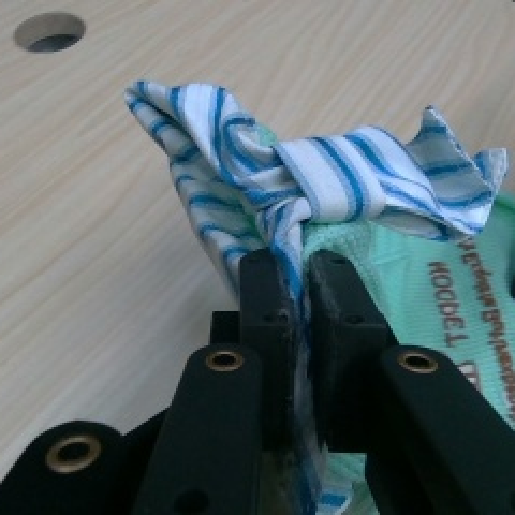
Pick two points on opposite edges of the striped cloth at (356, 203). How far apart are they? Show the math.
Real size ~ 8.8 cm
Opposite edges: (174, 184), (485, 217)
Apparent size = sqrt((485 - 174)**2 + (217 - 184)**2) = 313 px
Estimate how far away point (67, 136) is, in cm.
27.5
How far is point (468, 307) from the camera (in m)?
0.222
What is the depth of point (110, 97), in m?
0.293
